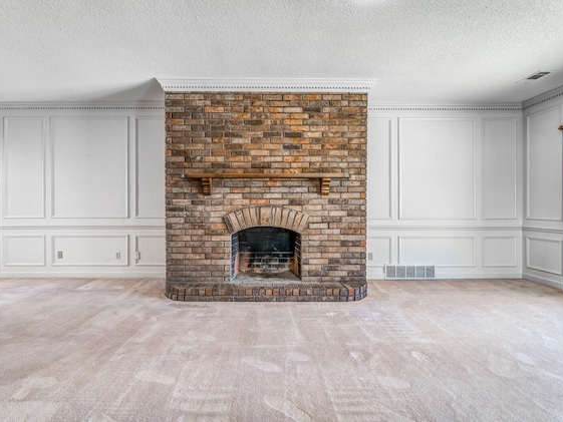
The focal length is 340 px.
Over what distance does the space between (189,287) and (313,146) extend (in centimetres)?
215

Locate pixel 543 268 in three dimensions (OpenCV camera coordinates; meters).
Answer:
(3.52, 0.77, 4.69)

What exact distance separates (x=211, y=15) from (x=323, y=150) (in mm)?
1898

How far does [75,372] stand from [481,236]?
203 inches

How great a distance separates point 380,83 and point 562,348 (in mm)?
3119

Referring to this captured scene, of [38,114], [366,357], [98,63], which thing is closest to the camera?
[366,357]

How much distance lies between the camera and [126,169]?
15.7 ft

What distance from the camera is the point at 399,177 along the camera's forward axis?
16.2 feet

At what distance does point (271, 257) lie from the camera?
4424mm

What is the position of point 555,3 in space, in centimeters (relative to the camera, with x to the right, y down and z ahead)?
(199, -151, 253)

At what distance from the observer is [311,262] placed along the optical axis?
4.00 meters

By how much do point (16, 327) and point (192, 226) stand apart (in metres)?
1.85

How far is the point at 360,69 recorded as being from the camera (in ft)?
12.1

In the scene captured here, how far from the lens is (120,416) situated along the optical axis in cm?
168

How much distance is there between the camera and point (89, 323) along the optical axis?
9.76ft

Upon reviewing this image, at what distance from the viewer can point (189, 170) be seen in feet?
12.5

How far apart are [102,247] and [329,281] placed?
10.7ft

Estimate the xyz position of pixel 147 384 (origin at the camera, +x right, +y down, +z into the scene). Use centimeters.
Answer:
(-80, 103, 198)

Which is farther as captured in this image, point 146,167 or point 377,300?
point 146,167

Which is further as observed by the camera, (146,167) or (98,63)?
(146,167)

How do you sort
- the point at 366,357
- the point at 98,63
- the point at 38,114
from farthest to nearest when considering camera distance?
the point at 38,114, the point at 98,63, the point at 366,357

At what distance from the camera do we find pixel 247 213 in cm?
395

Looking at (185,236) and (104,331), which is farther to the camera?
(185,236)
